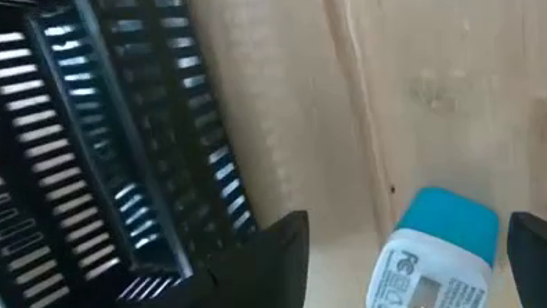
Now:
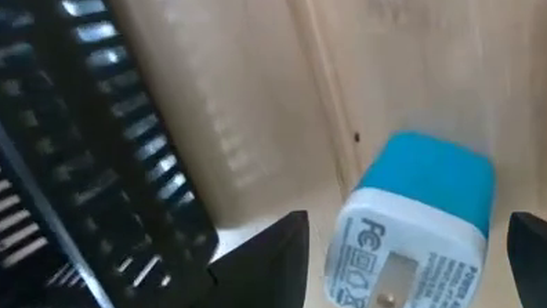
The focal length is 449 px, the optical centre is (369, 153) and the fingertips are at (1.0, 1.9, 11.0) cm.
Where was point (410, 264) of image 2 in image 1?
[435, 286]
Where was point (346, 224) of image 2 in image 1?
[388, 254]
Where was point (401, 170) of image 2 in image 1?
[429, 215]
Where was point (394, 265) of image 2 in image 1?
[423, 286]
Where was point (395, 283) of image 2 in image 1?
[423, 300]
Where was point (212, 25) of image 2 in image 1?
[286, 98]
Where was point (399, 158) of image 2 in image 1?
[427, 206]
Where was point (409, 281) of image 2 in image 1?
[434, 298]
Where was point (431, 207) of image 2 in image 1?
[451, 244]
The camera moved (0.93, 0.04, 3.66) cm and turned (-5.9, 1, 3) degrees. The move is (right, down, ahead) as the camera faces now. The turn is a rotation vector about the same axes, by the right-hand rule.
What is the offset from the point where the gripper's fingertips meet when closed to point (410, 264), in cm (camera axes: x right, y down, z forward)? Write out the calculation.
Match in image 1: (435, 286)
Lens distortion: small
Corrected for the turn = (435, 286) rotated by (5.9, -1, -3) degrees = (431, 233)
Disparity in y = 233 − 264 = -31 px
Pixels from centre = 233 − 153 = 80 px
Depth = (focal length × move down − pixels from centre × move ahead) ÷ disparity = (449 × 0.04 − 80 × 3.66) ÷ (-31) = (17.96 − 292.8) ÷ (-31) = -274.84 ÷ (-31) = 8.9 cm
Right of the camera = (x − centre x) × depth ÷ focal length = (410 − 369) × 8.9 ÷ 449 = 0.8 cm
Down from the camera = (y − centre y) × depth ÷ focal length = (264 − 153) × 8.9 ÷ 449 = 2.2 cm
Offset = (right, down, depth) − fingertips = (0.8, 2.2, 8.9) − (1.0, 1.9, 11.0) = (-0.2, 0.3, -2.1) cm
Would the fingertips close on that exact spot? yes
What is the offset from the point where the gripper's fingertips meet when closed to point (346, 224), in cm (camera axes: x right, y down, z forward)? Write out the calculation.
Match in image 1: (388, 254)
Lens distortion: small
Corrected for the turn = (388, 254) rotated by (5.9, -1, -3) degrees = (384, 205)
Disparity in x = 384 − 346 = 38 px
Pixels from centre = 384 − 369 = 15 px
Depth = (focal length × move right − pixels from centre × move ahead) ÷ disparity = (449 × 0.93 − 15 × 3.66) ÷ 38 = (417.57 − 54.9) ÷ 38 = 362.67 ÷ 38 = 9.5 cm
Right of the camera = (x − centre x) × depth ÷ focal length = (346 − 369) × 9.5 ÷ 449 = -0.5 cm
Down from the camera = (y − centre y) × depth ÷ focal length = (224 − 153) × 9.5 ÷ 449 = 1.5 cm
Offset = (right, down, depth) − fingertips = (-0.5, 1.5, 9.5) − (1.0, 1.9, 11.0) = (-1.5, -0.4, -1.5) cm
Would the fingertips close on that exact spot? yes
